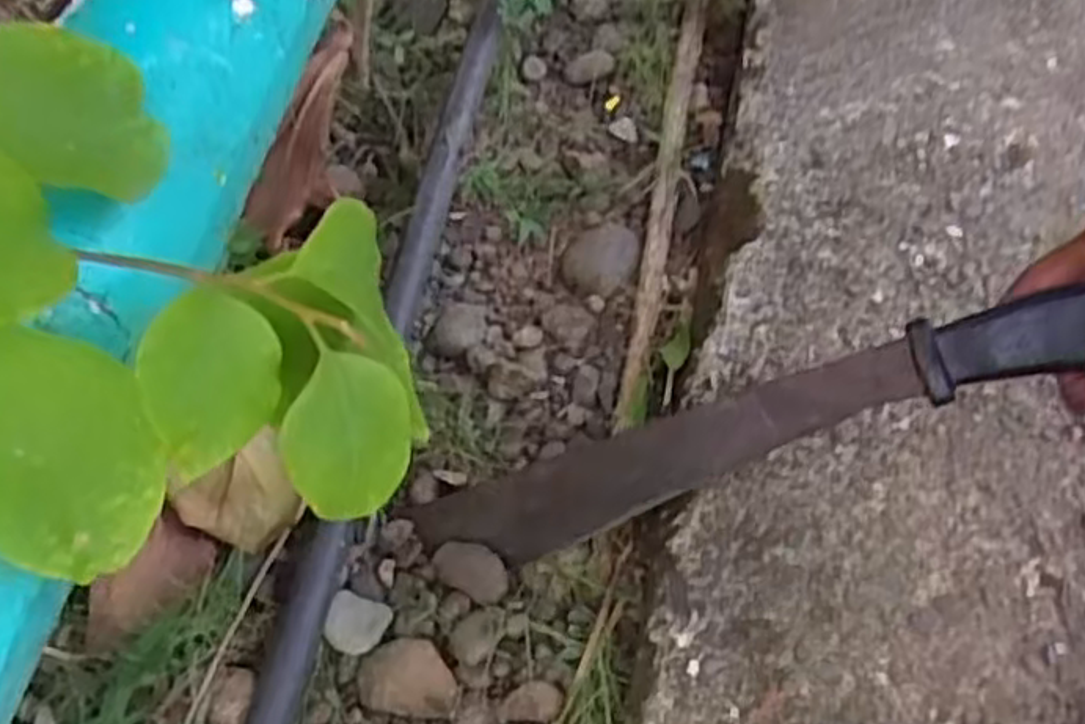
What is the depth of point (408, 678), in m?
0.57
